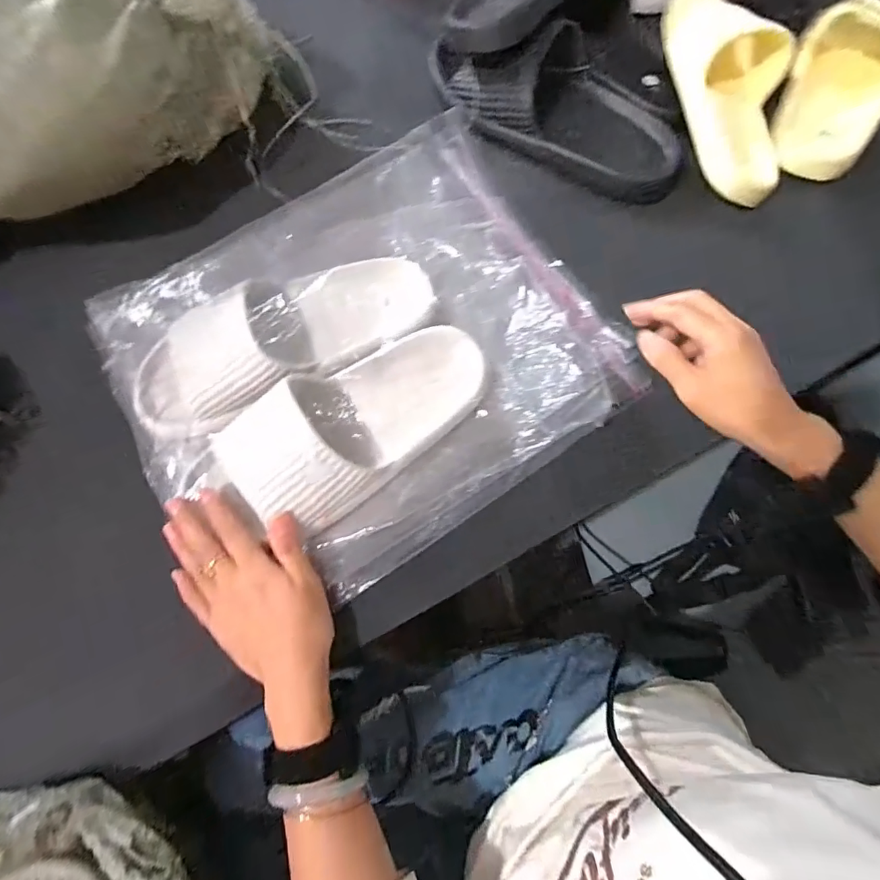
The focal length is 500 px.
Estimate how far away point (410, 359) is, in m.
0.379
